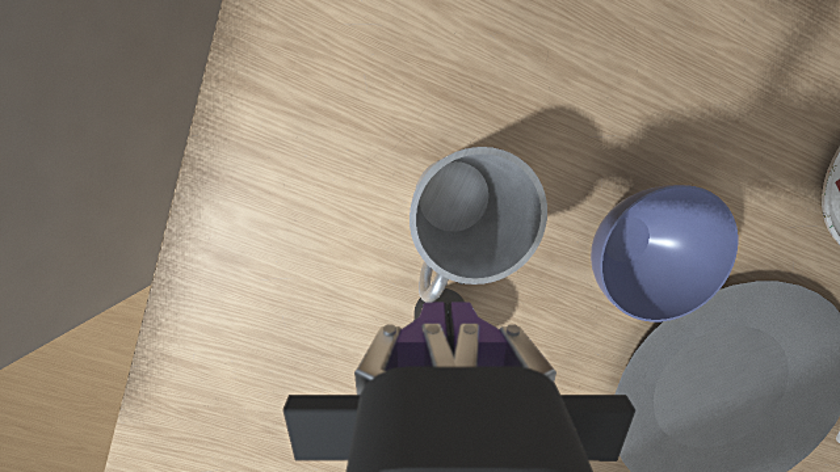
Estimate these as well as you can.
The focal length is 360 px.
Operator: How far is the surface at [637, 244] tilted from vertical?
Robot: ~90°
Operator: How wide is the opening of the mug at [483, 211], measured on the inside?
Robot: ~8.0 cm
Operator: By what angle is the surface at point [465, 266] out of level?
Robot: ~85°
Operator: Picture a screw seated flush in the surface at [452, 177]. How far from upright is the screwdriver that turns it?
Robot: ~0°
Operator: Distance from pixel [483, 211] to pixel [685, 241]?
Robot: ~18.7 cm
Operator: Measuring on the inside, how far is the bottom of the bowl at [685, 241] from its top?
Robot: ~5.4 cm
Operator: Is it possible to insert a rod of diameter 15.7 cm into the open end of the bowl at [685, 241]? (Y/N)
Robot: N
